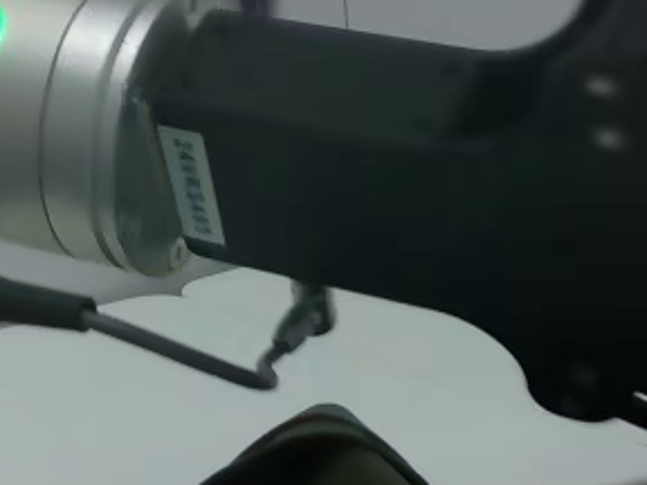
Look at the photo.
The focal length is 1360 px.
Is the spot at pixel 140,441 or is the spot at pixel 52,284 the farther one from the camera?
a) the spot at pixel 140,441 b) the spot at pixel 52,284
b)
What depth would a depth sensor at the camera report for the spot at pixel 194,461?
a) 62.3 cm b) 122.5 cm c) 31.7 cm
a)
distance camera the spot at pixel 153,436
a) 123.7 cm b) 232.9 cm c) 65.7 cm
c)
